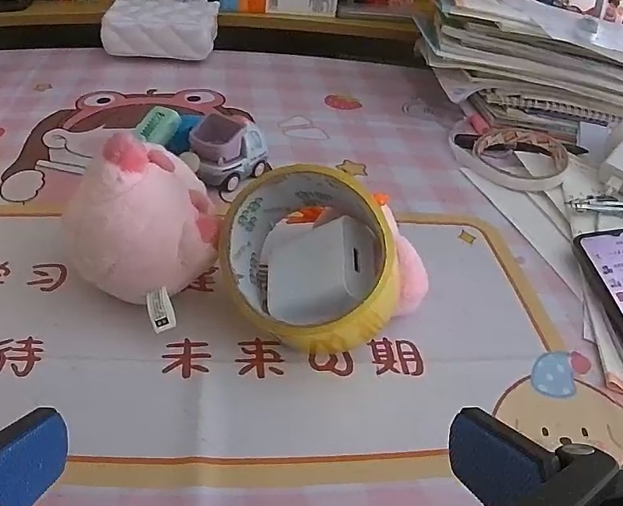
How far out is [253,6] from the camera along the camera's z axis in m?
0.675

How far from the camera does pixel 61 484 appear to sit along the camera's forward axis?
8.65 inches

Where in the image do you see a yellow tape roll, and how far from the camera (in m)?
(313, 261), 0.295 m

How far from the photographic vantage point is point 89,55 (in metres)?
0.620

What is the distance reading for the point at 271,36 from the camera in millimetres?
694

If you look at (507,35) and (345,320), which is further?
(507,35)

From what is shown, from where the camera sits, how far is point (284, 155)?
47.0 centimetres

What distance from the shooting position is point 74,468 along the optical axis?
22.7 centimetres

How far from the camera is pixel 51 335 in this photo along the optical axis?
285 millimetres

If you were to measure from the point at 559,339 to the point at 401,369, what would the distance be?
109 millimetres

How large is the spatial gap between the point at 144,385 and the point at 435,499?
0.476 feet

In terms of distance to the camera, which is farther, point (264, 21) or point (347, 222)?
point (264, 21)

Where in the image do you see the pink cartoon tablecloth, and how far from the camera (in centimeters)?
(198, 404), 26.6 centimeters

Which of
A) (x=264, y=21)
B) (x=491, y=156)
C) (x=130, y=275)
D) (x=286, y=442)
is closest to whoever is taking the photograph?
(x=286, y=442)

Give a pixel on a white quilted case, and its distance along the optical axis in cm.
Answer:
(162,31), 58.6 cm

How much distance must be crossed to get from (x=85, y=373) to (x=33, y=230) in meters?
0.131

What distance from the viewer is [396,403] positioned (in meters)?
0.283

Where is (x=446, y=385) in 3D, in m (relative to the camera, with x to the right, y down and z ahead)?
(0.070, 0.067, 0.295)

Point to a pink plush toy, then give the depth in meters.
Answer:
(142, 229), 0.275 meters

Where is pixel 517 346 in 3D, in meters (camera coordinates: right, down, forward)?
(0.120, 0.053, 0.326)

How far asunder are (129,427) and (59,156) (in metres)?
0.266

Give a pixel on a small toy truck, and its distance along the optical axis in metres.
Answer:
(230, 150), 0.401 metres
